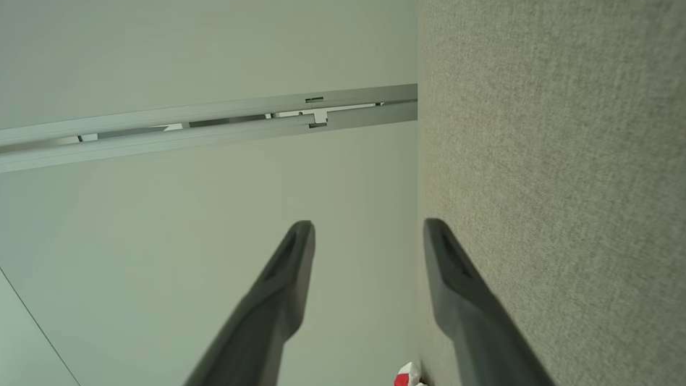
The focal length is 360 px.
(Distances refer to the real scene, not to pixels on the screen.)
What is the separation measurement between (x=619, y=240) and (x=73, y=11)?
2.254 ft

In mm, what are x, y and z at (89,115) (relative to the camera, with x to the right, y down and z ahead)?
(-405, -124, 581)

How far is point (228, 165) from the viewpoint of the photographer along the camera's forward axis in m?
0.633

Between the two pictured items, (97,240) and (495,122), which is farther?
(97,240)

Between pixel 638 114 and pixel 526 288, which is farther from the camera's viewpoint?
pixel 526 288

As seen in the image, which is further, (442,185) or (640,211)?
(442,185)

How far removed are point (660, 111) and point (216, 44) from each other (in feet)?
1.903

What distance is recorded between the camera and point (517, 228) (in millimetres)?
168

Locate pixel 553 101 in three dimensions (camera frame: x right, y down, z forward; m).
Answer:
(0.082, -0.035, 0.136)

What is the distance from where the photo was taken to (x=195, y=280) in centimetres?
72.1

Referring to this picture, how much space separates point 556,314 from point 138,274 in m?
0.743

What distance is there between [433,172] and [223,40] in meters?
0.436

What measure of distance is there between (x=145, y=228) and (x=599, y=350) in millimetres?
703

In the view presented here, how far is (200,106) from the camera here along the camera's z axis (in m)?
0.592

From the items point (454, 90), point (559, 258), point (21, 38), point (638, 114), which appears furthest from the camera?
point (21, 38)

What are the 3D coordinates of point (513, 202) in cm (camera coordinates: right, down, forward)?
(8.2, 0.5, 16.9)

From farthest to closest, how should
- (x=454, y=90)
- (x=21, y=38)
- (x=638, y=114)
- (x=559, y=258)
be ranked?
(x=21, y=38) → (x=454, y=90) → (x=559, y=258) → (x=638, y=114)

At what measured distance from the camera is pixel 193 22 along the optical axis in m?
0.543

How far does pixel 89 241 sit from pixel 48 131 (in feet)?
0.674

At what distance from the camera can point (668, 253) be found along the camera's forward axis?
0.321 feet

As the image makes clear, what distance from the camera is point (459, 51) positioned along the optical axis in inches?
8.26

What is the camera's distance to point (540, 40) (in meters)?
0.138

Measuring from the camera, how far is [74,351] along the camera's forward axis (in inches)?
30.33
